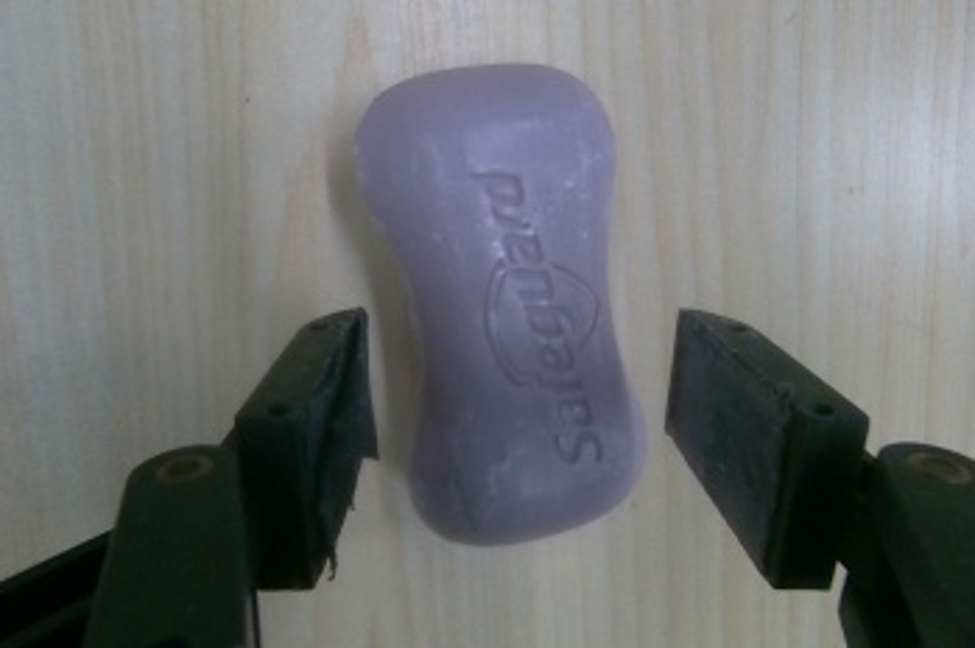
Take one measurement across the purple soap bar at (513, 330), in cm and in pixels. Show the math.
True size ≈ 8.8 cm
Opposite edges: (471, 69), (547, 532)
Apparent size = √((547 − 471)² + (532 − 69)²) = 469 px
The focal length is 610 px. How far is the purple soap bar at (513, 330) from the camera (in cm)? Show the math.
Distance from the camera = focal length × true size ÷ apparent size = 610 × 8.8 ÷ 469 = 11.4 cm
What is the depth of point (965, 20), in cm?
16.8
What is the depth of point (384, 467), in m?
0.142
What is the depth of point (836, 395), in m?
0.073
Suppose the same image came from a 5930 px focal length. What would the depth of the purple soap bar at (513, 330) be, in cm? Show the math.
Distance from the camera = focal length × true size ÷ apparent size = 5930 × 8.8 ÷ 469 = 111.3 cm
